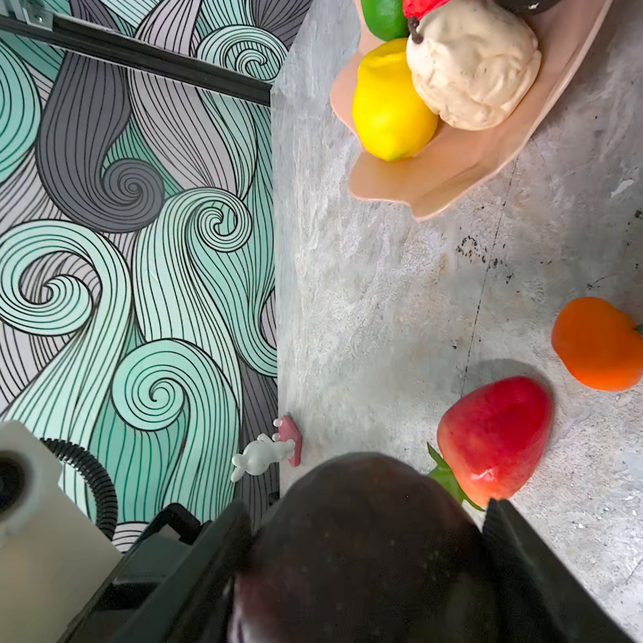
<question>If the camera faces along -z, as in OpenGL, which would have the larger z coordinate, the dark avocado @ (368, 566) or the red strawberry @ (495, 427)?</question>
<answer>the dark avocado</answer>
<question>After trading the spots of the dark avocado and the red strawberry @ (495, 427), which way would the dark avocado have moved in the picture, left or right?</question>
<answer>right</answer>
<question>If a scanner read the photo column by column starting from the right, which would it reach first: the red strawberry @ (495, 427) or the dark avocado?</question>
<answer>the red strawberry</answer>
<question>In 'the dark avocado is ___ the camera than the red strawberry @ (495, 427)', which phrase, closer to or farther from, would make the sentence wrong?</question>
<answer>farther from</answer>
